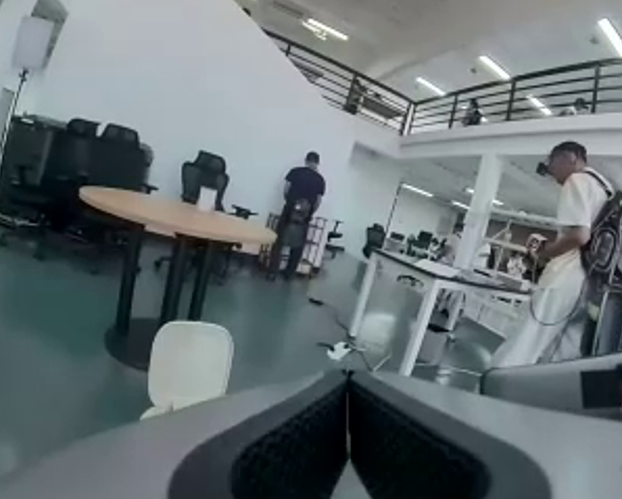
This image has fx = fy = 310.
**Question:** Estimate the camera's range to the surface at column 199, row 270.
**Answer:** Around 177 centimetres.

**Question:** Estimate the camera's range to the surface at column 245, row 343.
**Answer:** Around 193 centimetres.

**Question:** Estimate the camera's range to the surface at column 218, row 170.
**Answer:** Around 299 centimetres.

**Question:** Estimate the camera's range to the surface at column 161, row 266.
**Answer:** Around 282 centimetres.

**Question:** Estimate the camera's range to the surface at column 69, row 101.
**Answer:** Around 280 centimetres.

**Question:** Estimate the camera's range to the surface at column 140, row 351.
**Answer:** Around 148 centimetres.

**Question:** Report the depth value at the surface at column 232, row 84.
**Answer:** The camera is 335 centimetres from the surface at column 232, row 84.

